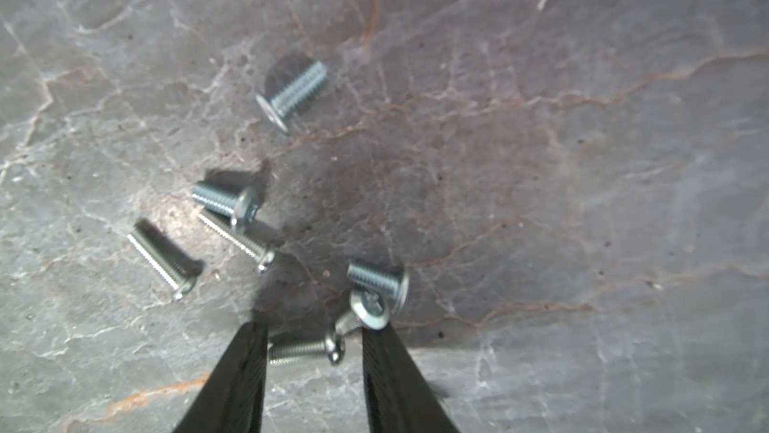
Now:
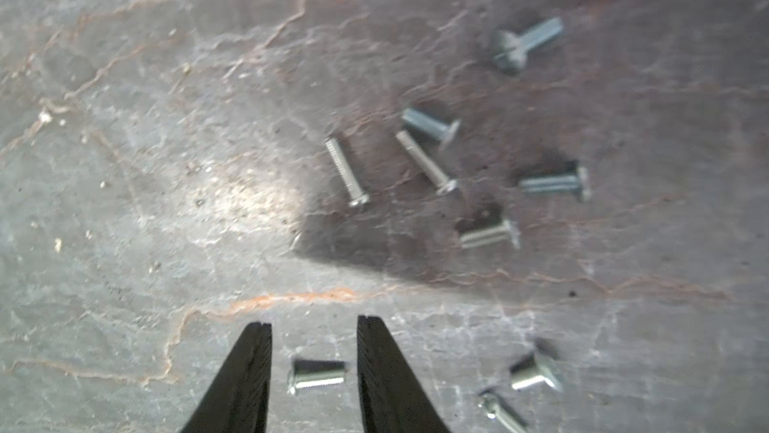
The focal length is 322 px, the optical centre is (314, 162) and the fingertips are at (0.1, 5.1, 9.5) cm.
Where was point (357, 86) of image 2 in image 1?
[143, 168]
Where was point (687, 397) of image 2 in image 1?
[583, 406]
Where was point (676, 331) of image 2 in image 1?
[554, 349]
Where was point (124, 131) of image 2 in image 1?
out of view
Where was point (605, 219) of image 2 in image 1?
[449, 256]
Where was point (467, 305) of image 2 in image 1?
[341, 364]
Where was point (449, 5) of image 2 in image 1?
[205, 62]
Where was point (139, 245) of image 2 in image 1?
out of view
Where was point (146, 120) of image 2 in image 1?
out of view
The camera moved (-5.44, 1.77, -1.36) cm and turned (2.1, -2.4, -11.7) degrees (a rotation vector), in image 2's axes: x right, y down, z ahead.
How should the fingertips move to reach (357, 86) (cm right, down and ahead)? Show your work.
In image 1: (143, 168)
Lens distortion: small
With the camera's turn undone = (143, 168) rotated by (-2.1, 2.4, 11.7) degrees = (161, 147)
Disparity in x = 161 - 357 = -196 px
Pixels from centre = 161 - 314 = -153 px
Depth = (focal length · move right - pixels from centre · move ahead) / disparity = (322 · (-5.44) - (-153) · (-1.36)) / (-196) = (-1751.68 - 208.08) / (-196) = -1959.76 / (-196) = 10.0 cm
Right of the camera ≈ 1.4 cm
Down from the camera ≈ -2.2 cm
Offset = (right, down, depth) - fingertips = (1.4, -2.2, 10.0) - (0.1, 5.1, 9.5) = (1.3, -7.3, 0.5) cm
Between the fingers? no
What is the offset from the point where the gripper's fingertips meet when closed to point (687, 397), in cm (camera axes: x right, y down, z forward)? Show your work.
In image 1: (583, 406)
Lens distortion: small
With the camera's turn undone = (583, 406) rotated by (-2.1, 2.4, 11.7) degrees = (555, 489)
Disparity in x = 555 - 687 = -132 px
Pixels from centre = 555 - 314 = 241 px
Depth = (focal length · move right - pixels from centre · move ahead) / disparity = (322 · (-5.44) - 241 · (-1.36)) / (-132) = (-1751.68 - (-327.76)) / (-132) = -1423.92 / (-132) = 10.8 cm
Right of the camera ≈ 12.6 cm
Down from the camera ≈ 7.4 cm
Offset = (right, down, depth) - fingertips = (12.6, 7.4, 10.8) - (0.1, 5.1, 9.5) = (12.5, 2.3, 1.3) cm
Between the fingers? no
